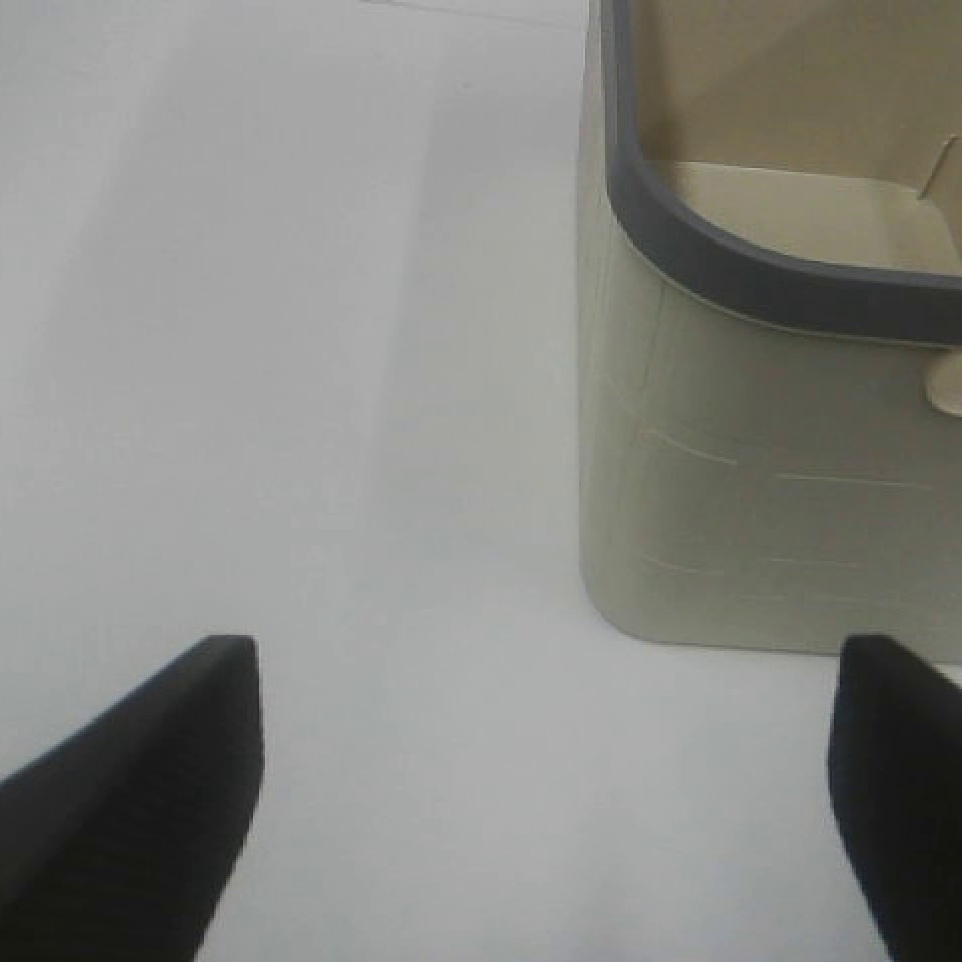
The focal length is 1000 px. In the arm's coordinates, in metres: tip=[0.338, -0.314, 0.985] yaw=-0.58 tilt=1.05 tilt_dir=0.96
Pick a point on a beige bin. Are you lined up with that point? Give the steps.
Beige bin: pixel (850, 504)
Where the gripper would land if it went straight down: below the picture
Offset right in the picture ~ 0.104 m
Offset up in the picture ~ 0.127 m
Picture right, in the arm's axes = (cos(yaw), sin(yaw)) = (cos(-0.58), sin(-0.58)) = (0.836, -0.548)
Picture up, in the arm's axes = (-sin(yaw), cos(yaw)) = (0.548, 0.836)
Move = offset right * picture right + offset up * picture up = 0.104 * (0.836, -0.548) + 0.127 * (0.548, 0.836) = (0.157, 0.049) m
Target = tip + move = (0.338, -0.314) + (0.157, 0.049) = (0.495, -0.265) m
Length of the move = sqrt(0.157**2 + 0.049**2) = 0.164 m
Lined up (within 0.02 m)? 0.164 >= 0.02, so no
